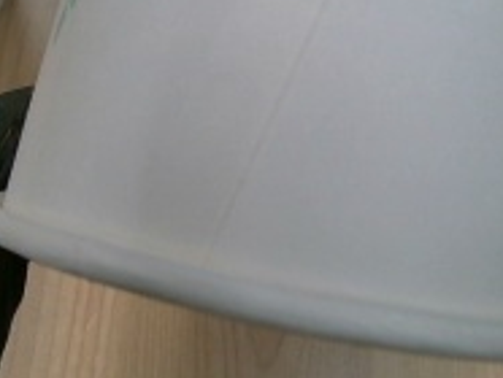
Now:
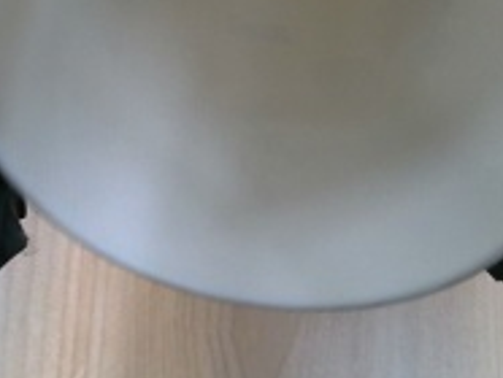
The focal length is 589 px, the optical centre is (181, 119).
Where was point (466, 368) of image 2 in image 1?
hidden
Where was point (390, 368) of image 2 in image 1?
hidden
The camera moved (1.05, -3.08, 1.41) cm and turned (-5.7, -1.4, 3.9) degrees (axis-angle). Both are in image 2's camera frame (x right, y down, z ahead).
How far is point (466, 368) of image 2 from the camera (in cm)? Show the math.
In image 1: hidden, so can't triangulate
Depth: about 19.1 cm
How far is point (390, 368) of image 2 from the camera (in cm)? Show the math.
In image 1: hidden, so can't triangulate
Depth: about 18.9 cm
